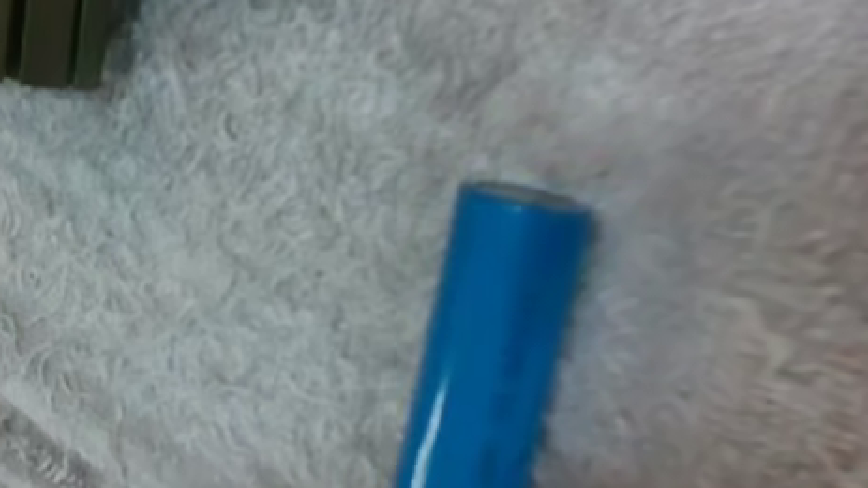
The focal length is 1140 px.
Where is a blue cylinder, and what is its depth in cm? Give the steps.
Position in the image: (520, 241)
Edge pixels: (413, 402), (539, 433)
Apparent size = √((539 - 413)² + (433 - 402)²) = 130 px
Physical size ≈ 1.8 cm
Distance = focal length · physical size / apparent size = 1140 · 1.8 / 130 = 15.8 cm
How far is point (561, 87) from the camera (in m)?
0.156
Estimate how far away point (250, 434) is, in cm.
18.9
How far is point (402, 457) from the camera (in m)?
0.163
